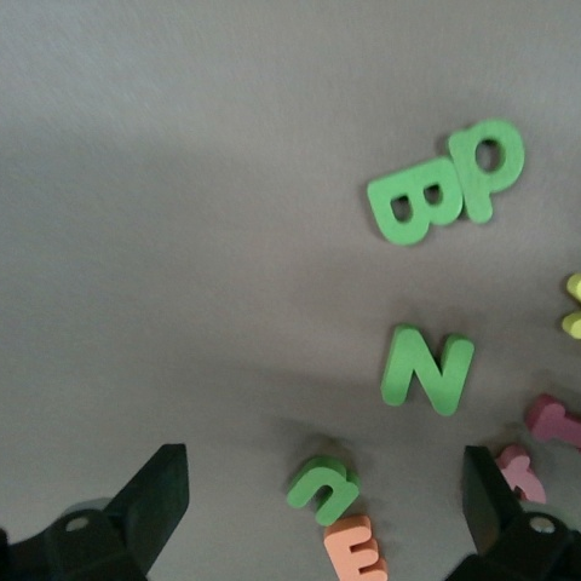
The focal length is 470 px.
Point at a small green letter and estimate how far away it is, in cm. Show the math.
Location: (412, 357)
Endpoints: (388, 361), (465, 380)
Size in the image = √((465 − 388)² + (380 − 361)²) = 79 px
Physical size ≈ 3.0 cm
Distance from the camera = focal length × physical size / size in the image = 470 × 3.0 / 79 = 17.8 cm
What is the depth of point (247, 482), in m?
0.197
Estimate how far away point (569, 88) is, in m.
0.161
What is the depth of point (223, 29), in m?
0.156
